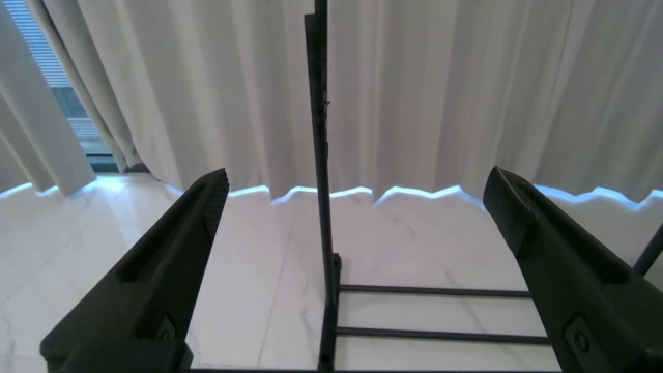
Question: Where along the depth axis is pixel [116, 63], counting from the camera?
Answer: ~4.0 ft

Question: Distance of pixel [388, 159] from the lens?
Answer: ~4.3 ft

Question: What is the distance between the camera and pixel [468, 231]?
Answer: ~4.0 ft

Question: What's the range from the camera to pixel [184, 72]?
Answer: ~4.0 ft

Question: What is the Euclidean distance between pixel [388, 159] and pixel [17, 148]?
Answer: ~5.0 ft

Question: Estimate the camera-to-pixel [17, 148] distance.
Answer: ~4.5 ft

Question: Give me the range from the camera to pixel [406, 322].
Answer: ~3.0 ft

